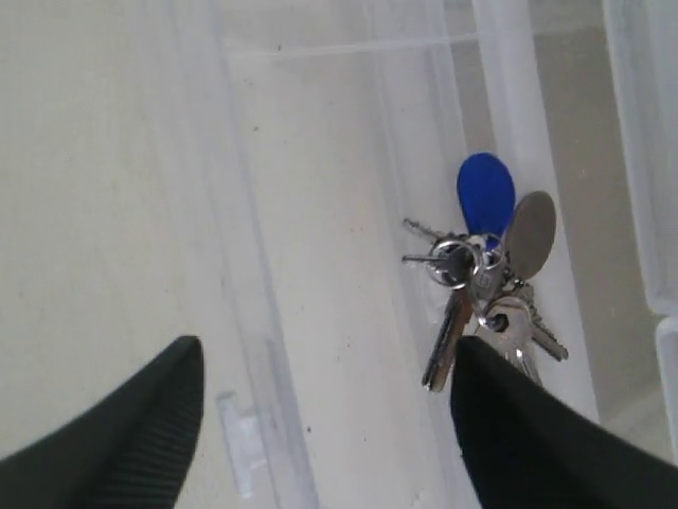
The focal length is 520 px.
Q: How far is the glossy blue plastic fob from the end effector fingertips?
A: The glossy blue plastic fob is 13 cm away.
